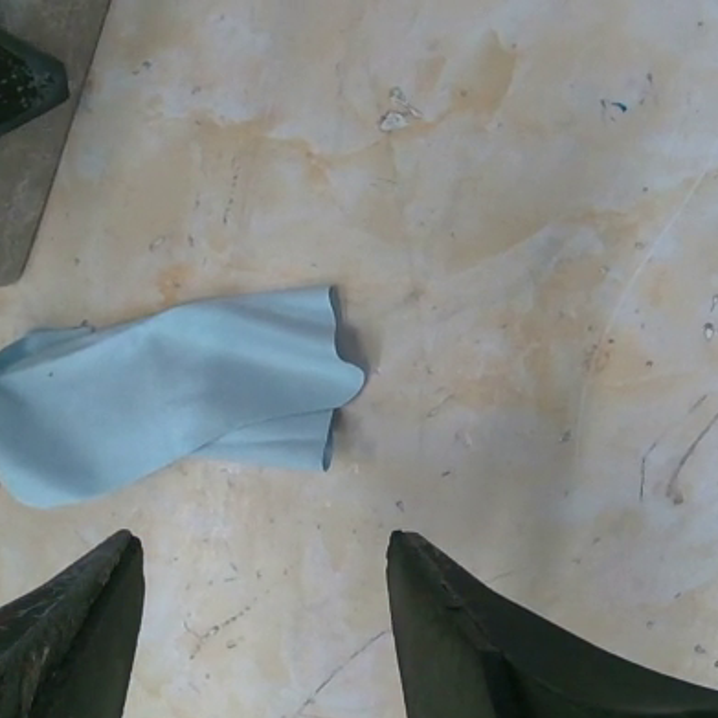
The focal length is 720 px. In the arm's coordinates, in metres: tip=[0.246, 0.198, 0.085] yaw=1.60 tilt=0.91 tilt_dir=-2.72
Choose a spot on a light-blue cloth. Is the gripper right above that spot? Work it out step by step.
Light-blue cloth: at (235, 377)
Where the gripper would land: (379, 501)
Offset right in the image ≈ -0.045 m
Offset up in the image ≈ 0.037 m
Image right, in the arm's axes = (cos(yaw), sin(yaw)) = (cos(1.60), sin(1.60)) = (-0.029, 1.000)
Image up, in the arm's axes = (-sin(yaw), cos(yaw)) = (-1.000, -0.029)
Move = offset right × image right + offset up × image up = -0.045 × (-0.029, 1.000) + 0.037 × (-1.000, -0.029) = (-0.036, -0.046) m
Goal = tip + move = (0.246, 0.198) + (-0.036, -0.046) = (0.210, 0.152) m
Length of the move = √((-0.036)² + (-0.046)²) = 0.058 m
Lined up (within 0.02 m)? 0.058 ≥ 0.02, so no
